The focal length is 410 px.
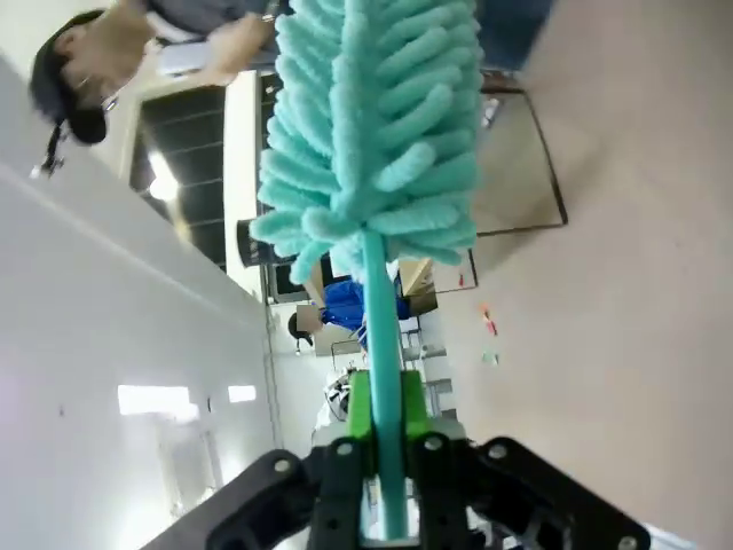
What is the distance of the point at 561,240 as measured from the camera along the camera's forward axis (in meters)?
0.493

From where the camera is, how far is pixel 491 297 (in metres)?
0.788

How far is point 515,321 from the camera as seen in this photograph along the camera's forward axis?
686 mm

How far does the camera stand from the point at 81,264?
81.94 inches

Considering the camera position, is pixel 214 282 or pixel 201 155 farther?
pixel 201 155

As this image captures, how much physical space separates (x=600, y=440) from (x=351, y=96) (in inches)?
19.65

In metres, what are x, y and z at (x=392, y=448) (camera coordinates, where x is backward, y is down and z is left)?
(-0.128, 0.054, -0.008)

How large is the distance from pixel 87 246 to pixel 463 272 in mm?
2321

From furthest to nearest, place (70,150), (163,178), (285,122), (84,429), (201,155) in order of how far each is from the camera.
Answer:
(201,155) → (163,178) → (70,150) → (84,429) → (285,122)

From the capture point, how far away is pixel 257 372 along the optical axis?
18.798 ft

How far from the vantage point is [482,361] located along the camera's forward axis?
2.962 feet

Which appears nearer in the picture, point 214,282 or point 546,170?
point 546,170

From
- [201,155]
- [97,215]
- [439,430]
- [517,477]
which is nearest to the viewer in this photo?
[517,477]

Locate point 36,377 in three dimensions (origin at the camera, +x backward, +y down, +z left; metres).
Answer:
(-1.511, 0.459, 1.614)

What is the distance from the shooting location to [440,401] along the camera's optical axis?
2.654m

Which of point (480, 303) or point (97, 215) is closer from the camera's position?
point (480, 303)

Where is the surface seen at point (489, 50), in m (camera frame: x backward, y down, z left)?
(-0.469, -0.307, -0.162)

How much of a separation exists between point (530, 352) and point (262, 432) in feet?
17.645

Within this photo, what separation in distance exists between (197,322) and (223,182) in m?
2.836

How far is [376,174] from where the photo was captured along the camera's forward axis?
0.452 feet

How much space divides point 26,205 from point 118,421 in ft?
4.621

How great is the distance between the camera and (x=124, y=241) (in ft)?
8.670

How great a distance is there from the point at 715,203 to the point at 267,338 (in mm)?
6733
